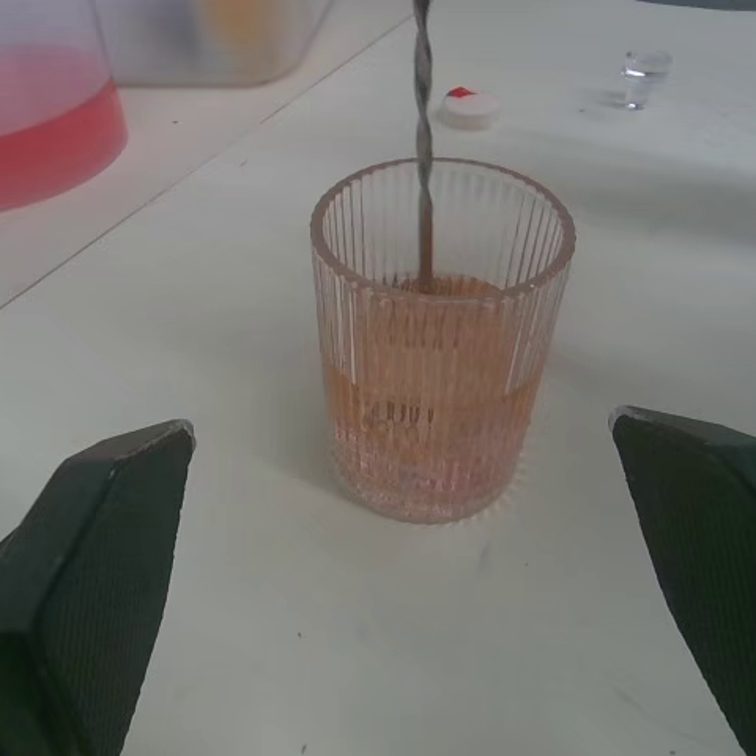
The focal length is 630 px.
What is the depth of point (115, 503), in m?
0.071
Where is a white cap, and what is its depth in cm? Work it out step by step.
Location: (468, 109)
Endpoints: (443, 103), (496, 117)
Size in the image = sqrt((496 - 443)^2 + (117 - 103)^2) = 55 px
Physical size: about 3.7 cm
Distance from the camera = focal length * physical size / size in the image = 630 * 3.7 / 55 = 42.4 cm
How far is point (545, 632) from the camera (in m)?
0.177
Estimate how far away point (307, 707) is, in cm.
16.6
